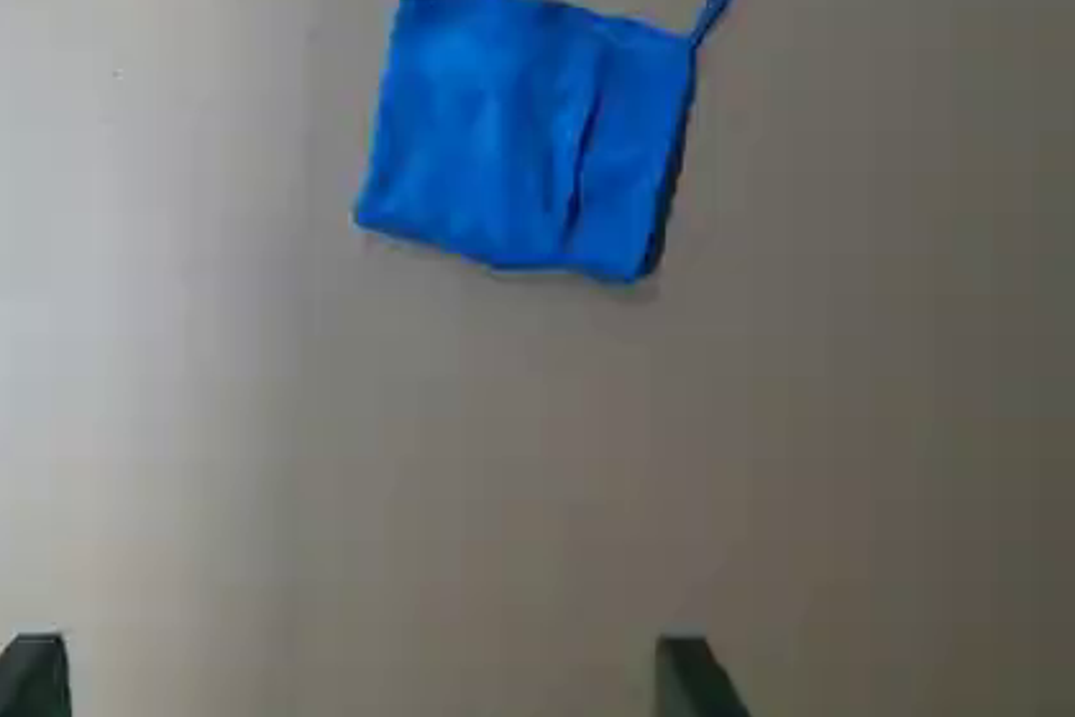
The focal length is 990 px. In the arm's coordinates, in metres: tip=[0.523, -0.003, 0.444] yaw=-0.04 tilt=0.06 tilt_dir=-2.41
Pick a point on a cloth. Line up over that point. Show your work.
Cloth: pixel (531, 121)
Where the gripper would land: (445, 273)
Error right in the image ≈ 0.050 m
Error up in the image ≈ 0.087 m
Image right, in the arm's axes = (cos(yaw), sin(yaw)) = (cos(-0.04), sin(-0.04)) = (0.999, -0.040)
Image up, in the arm's axes = (-sin(yaw), cos(yaw)) = (0.040, 0.999)
Move = error right * image right + error up * image up = 0.050 * (0.999, -0.040) + 0.087 * (0.040, 0.999) = (0.053, 0.085) m
Goal = tip + move = (0.523, -0.003) + (0.053, 0.085) = (0.576, 0.082) m
Length of the move = sqrt(0.053^2 + 0.085^2) = 0.100 m
Lined up to begin with (within 0.02 m)? 0.100 >= 0.02, so no
